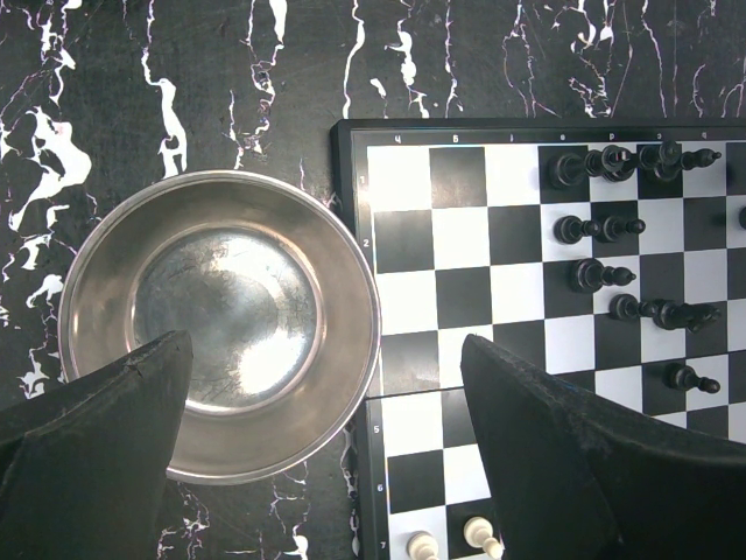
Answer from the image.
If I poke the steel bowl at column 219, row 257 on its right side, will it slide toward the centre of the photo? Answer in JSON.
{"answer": "no"}
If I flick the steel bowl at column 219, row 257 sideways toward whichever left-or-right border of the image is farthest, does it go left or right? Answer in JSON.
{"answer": "right"}
